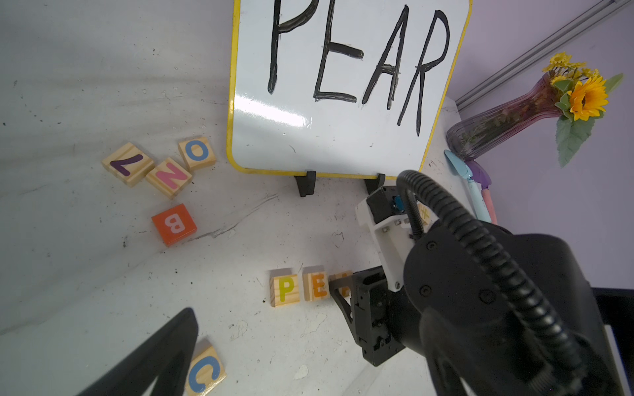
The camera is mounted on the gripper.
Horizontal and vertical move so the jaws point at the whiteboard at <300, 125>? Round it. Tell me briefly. Move 1 cm left and 3 cm up.
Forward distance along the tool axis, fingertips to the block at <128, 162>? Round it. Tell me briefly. Around 14 cm forward.
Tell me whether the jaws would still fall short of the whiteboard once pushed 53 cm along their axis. no
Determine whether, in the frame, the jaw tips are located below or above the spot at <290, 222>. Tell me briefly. In the frame, the jaw tips are below the spot at <290, 222>.
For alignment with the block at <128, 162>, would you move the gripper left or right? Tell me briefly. That's left.
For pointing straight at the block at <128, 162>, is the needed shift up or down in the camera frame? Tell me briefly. The answer is up.
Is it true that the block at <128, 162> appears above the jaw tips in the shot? Yes.
